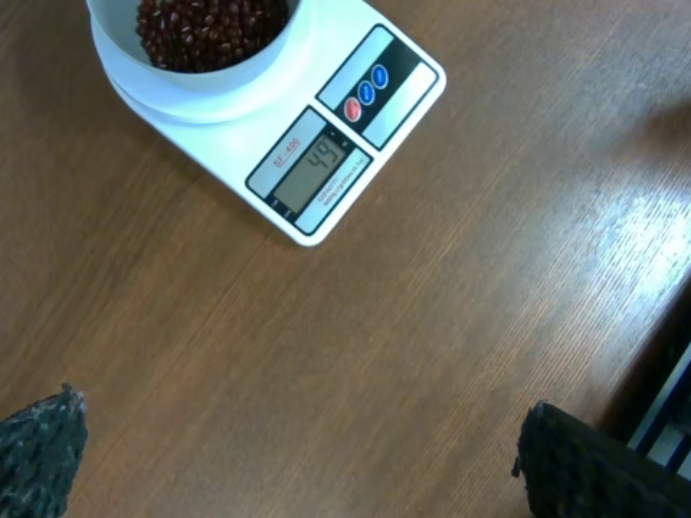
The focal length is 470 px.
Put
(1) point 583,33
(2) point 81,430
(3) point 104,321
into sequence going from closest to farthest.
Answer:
(2) point 81,430 → (3) point 104,321 → (1) point 583,33

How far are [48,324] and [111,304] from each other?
0.04 meters

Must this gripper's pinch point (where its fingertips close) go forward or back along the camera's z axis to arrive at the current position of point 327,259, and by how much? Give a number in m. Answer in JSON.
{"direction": "forward", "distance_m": 0.221}

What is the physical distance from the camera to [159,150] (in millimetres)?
316

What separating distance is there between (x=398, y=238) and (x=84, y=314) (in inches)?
8.57

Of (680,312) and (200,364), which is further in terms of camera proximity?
(680,312)

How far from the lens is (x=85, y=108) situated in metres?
0.32

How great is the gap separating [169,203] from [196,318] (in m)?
0.08

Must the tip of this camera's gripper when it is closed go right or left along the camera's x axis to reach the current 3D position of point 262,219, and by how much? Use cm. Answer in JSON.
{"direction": "left", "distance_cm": 4.9}

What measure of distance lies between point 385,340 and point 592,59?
0.25 metres

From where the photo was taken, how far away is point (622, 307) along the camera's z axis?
1.074ft

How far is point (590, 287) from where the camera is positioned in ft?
1.07

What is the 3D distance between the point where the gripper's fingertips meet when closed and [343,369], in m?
0.22

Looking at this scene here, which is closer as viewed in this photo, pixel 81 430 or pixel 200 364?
pixel 81 430

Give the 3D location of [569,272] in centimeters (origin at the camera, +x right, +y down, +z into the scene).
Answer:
(15.1, 0.9, 32.7)

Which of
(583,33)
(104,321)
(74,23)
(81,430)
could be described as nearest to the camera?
(81,430)

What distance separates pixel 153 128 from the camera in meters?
0.32

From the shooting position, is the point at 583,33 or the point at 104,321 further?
the point at 583,33

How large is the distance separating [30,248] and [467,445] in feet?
1.05

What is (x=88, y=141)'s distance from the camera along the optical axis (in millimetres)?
313

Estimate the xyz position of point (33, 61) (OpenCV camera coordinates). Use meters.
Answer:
(-0.223, -0.142, 0.317)

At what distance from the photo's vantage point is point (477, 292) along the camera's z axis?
321mm

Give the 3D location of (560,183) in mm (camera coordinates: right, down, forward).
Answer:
(148, -52, 333)

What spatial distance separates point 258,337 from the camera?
0.31m

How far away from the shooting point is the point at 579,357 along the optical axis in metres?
0.32

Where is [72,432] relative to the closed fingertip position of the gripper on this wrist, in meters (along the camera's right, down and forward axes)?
(-0.045, 0.000, -0.008)

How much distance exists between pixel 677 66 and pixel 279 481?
39.8cm
